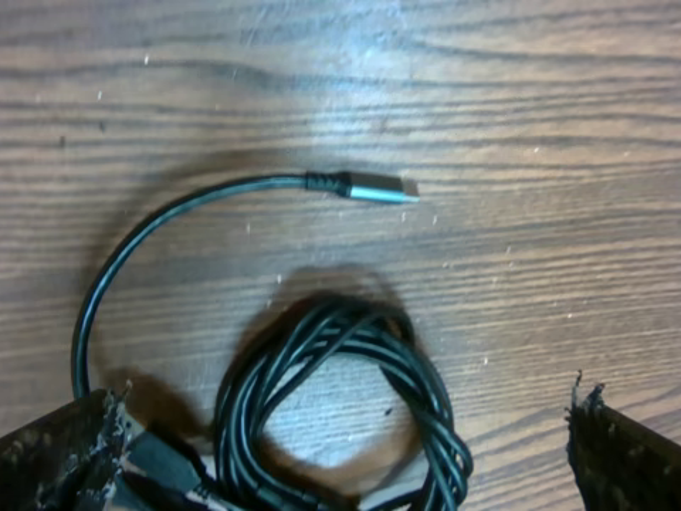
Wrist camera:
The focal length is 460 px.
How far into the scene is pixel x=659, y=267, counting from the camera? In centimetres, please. 20.2 centimetres
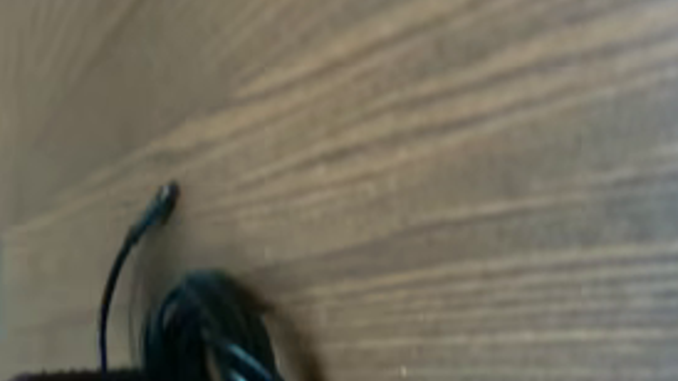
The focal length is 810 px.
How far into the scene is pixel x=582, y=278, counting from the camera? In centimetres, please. 21.7 centimetres
